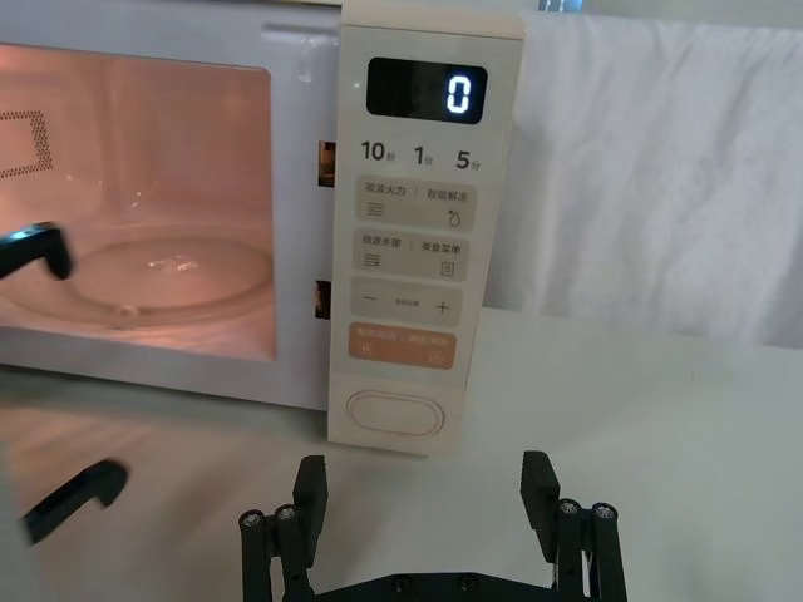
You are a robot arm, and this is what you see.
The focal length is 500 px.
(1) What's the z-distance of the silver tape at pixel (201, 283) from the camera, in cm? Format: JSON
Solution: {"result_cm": null}
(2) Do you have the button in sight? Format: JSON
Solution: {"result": true}
